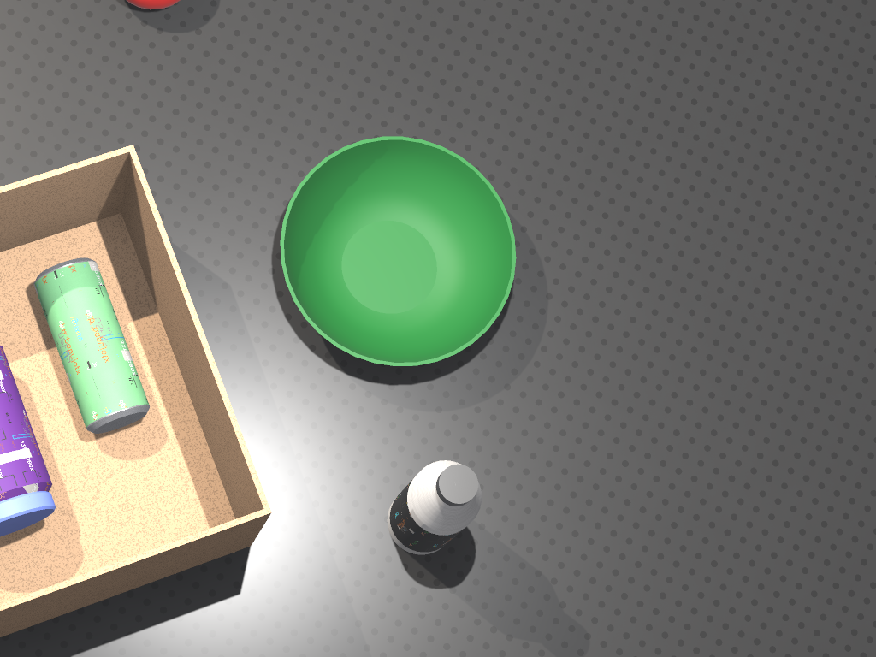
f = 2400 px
**Question:** Can you tell if the can at (91, 345) is more than 4 ft away from the camera?
**Answer:** yes

**Question:** For this image, determine the depth of pixel (440, 648).
**Answer:** approximately 6.4 ft

**Question:** Guess how far the bowl at (398, 251) is from the lens.
**Answer:** approximately 6.6 ft

